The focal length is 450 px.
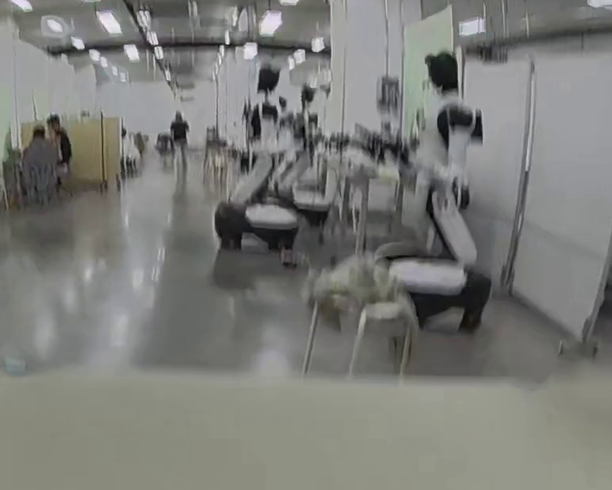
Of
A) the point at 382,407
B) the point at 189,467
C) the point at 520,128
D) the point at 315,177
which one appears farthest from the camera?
the point at 315,177

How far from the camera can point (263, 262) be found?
373.3cm

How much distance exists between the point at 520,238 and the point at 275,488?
3.390 meters

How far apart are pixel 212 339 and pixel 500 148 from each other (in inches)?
115.86

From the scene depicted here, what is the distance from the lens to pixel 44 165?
5933 mm

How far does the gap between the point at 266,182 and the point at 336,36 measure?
3.160m

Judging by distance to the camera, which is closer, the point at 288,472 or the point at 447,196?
the point at 288,472

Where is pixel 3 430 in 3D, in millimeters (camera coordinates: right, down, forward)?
(-535, 326, 632)

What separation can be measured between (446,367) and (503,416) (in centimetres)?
131.7

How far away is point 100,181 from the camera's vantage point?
7.058 metres

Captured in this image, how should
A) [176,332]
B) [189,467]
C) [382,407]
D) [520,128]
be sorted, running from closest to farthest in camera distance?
[189,467] < [382,407] < [176,332] < [520,128]

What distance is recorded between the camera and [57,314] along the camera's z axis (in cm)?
234.5

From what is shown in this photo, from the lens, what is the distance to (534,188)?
3.328 m

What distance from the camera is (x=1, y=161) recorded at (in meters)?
5.865

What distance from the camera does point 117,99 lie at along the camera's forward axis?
7.144 meters

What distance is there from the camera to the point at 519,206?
348.9cm

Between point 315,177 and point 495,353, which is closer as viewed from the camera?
point 495,353

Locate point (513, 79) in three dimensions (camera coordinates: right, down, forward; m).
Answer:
(1.773, -1.388, 3.482)

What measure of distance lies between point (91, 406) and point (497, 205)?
3.745m

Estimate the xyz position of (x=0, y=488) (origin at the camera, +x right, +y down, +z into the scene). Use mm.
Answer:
(-448, 363, 496)

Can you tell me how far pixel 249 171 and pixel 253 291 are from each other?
1.334 m

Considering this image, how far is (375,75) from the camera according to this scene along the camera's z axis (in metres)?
5.999

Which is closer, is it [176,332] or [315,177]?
[176,332]
